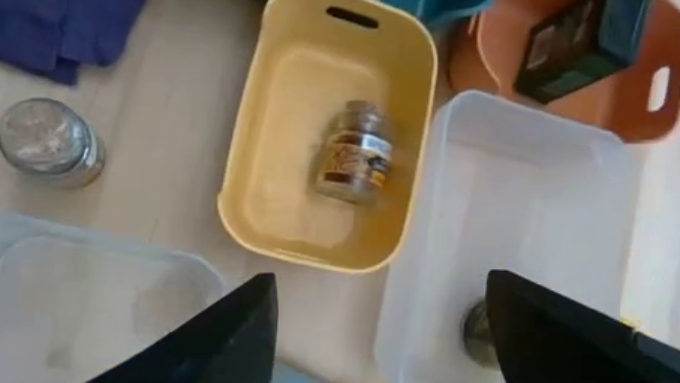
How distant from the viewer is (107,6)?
0.966 ft

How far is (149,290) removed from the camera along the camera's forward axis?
0.952 feet

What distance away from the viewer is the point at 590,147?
0.33m

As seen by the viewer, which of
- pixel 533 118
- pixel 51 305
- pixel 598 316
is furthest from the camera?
pixel 533 118

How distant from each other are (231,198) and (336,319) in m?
0.11

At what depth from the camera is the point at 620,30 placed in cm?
29.9

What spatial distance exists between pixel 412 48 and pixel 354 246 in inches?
5.08

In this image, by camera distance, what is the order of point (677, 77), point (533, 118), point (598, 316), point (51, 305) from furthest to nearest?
1. point (677, 77)
2. point (533, 118)
3. point (51, 305)
4. point (598, 316)

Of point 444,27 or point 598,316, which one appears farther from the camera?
point 444,27

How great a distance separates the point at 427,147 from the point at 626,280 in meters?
0.22

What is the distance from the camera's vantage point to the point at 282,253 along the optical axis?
26.8 cm

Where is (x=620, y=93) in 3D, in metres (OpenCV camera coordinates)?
(0.217, -0.075, 0.383)

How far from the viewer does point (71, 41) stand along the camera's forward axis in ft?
0.93

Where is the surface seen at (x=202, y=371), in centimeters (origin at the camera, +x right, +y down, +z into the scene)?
(-1.8, 2.4, 6.3)

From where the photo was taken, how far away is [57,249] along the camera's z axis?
0.28 metres

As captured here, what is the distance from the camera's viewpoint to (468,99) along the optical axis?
294 mm

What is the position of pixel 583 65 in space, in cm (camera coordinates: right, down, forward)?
(15.2, -7.9, 31.1)

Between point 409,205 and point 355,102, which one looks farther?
point 355,102

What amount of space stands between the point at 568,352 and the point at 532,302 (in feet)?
0.04

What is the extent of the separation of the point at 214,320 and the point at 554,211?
1.120 feet

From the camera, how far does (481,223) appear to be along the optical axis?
13.87 inches

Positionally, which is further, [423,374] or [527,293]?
[423,374]

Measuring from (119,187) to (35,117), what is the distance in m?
0.07
